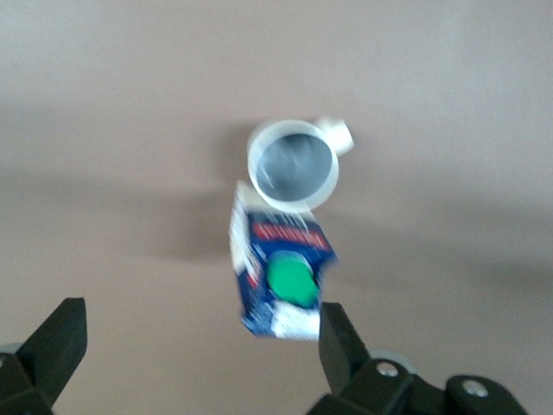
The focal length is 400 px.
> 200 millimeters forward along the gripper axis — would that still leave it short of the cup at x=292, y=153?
yep
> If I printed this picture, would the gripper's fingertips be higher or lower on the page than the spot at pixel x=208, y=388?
The gripper's fingertips are higher in the picture.
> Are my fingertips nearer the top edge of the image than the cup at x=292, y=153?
Nope.
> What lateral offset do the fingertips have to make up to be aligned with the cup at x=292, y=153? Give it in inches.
I'd say 3.3 inches right.
